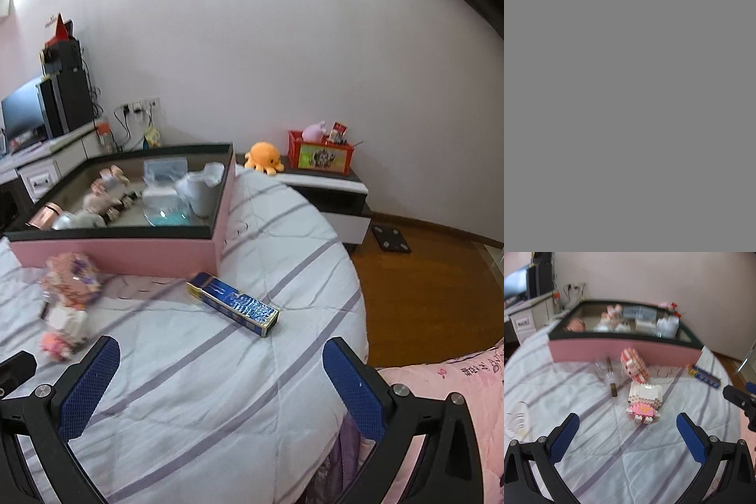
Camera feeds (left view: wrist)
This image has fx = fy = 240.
1. Width of the blue box @ <234, 304> please.
0.024 metres.
2. For this photo, is the blue box @ <234, 304> or the orange plush @ <264, 158> closer to the camera?
The blue box.
3. Need depth of the pink bin @ <118, 253> from the camera.
0.219 metres.
